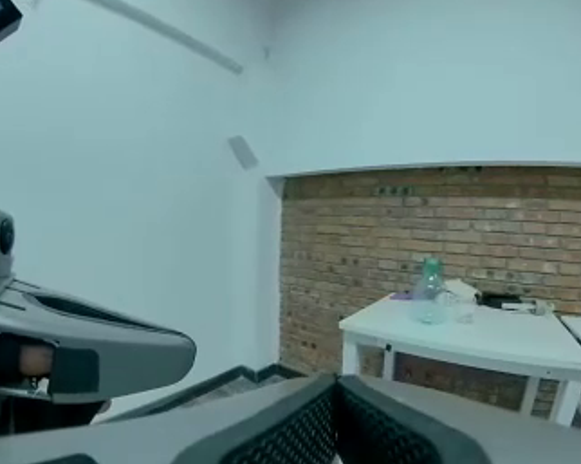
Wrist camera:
Point (109, 147) is at a depth of 4 feet.
Of point (154, 286) and point (444, 331), the camera is farther from point (154, 286).
Point (341, 179) has a depth from the camera of 6 feet.
The direct distance between point (109, 147) and point (273, 71) works out to 4 feet.
From where the picture was taken, point (273, 71) is about 6 feet away.
In camera coordinates, point (264, 239) has a depth of 6 feet.
From the viewpoint of this photo, point (233, 163) is 5 feet away.
